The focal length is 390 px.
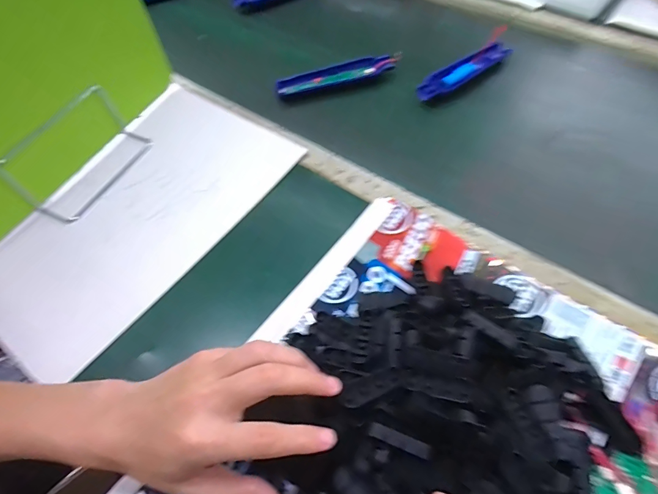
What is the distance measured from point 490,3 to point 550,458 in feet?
2.282

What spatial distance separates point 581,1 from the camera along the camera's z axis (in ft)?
2.000

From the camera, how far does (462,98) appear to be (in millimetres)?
542

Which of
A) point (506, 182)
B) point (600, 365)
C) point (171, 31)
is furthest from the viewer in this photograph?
point (171, 31)

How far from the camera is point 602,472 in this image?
283 millimetres

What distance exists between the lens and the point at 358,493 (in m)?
0.257

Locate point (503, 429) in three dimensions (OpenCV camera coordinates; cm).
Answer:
(12.3, 12.8, 27.4)

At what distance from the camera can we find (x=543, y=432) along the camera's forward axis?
0.271 meters

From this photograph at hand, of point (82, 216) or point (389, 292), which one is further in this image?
point (82, 216)

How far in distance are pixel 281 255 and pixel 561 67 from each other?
0.588m

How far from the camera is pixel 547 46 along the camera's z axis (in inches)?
25.34

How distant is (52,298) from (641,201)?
0.950m

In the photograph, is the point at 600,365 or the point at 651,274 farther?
the point at 651,274

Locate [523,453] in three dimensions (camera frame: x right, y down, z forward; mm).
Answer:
(129, 137, 258)

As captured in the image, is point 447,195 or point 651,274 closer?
point 447,195

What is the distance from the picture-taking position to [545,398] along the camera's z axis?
0.281 metres

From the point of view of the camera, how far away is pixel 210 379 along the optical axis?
0.255 m

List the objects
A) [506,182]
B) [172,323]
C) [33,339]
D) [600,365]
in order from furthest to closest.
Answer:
[506,182] > [33,339] > [172,323] > [600,365]

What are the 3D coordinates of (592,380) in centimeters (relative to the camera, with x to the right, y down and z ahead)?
(21.3, 10.8, 31.5)

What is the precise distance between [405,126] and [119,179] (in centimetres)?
38.2

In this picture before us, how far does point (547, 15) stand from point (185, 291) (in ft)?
2.279

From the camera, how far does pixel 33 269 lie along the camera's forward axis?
43.5cm

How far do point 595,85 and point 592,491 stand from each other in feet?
2.139
